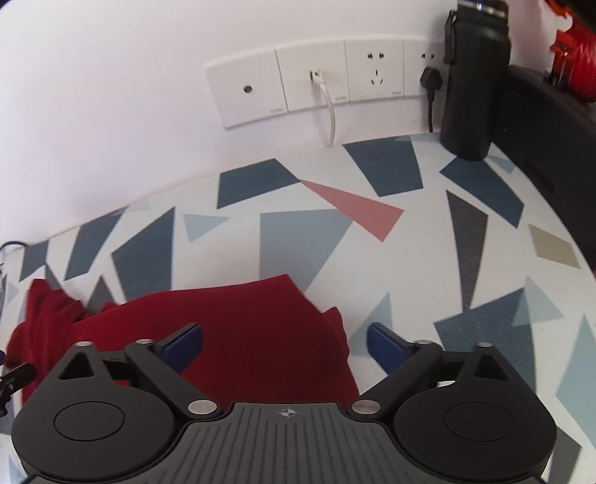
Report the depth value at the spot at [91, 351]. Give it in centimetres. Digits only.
7.3

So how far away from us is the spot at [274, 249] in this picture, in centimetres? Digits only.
28.3

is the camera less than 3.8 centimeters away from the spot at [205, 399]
No.

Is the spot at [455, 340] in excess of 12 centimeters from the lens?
Yes.

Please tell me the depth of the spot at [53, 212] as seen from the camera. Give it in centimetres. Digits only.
35.9

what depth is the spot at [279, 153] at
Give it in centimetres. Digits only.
37.6

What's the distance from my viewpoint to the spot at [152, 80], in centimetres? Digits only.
25.9

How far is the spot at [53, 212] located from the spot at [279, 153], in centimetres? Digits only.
40.5

